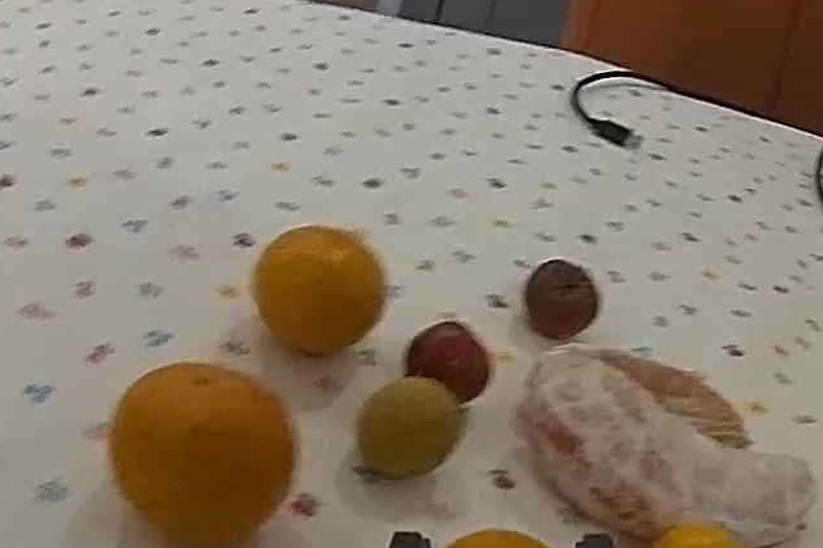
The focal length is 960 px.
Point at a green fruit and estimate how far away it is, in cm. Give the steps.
Position in the image: (406, 433)
Edge pixels: (369, 466), (446, 389)
Size in the image = √((446 − 369)² + (466 − 389)²) = 109 px
Physical size ≈ 2.8 cm
Distance = focal length × physical size ÷ size in the image = 960 × 2.8 ÷ 109 = 24.7 cm
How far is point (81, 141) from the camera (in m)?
0.332
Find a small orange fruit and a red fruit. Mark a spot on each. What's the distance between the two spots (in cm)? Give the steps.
Small orange fruit: pixel (199, 438), depth ≈ 19.1 cm
Red fruit: pixel (442, 351), depth ≈ 26.5 cm
Gap in the image plane ≈ 4.9 cm
Depth gap = 26.5 − 19.1 = 7.4 cm
Straight-line distance = √(gap in the image plane² + depth gap²) = √(4.9² + 7.4²) = 8.9 cm
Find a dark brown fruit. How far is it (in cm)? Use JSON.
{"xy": [564, 299], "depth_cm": 31.4}
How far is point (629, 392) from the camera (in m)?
0.269
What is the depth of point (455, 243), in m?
0.353
